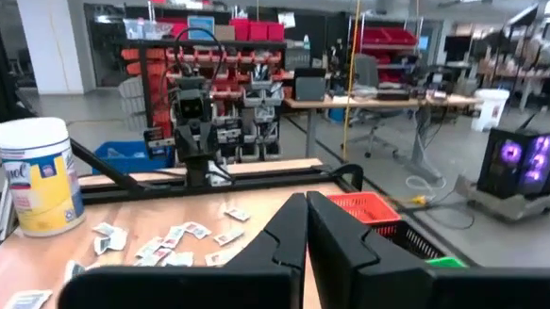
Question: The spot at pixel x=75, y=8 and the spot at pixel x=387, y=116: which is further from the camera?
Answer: The spot at pixel x=75, y=8

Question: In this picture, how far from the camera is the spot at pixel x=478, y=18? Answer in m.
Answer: 4.9 m

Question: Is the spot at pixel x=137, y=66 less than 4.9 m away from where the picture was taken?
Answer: Yep

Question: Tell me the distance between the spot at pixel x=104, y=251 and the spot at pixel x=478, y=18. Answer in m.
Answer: 6.1 m

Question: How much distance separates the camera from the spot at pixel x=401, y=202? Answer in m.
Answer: 2.3 m

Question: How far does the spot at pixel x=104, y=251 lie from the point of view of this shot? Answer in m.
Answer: 0.5 m

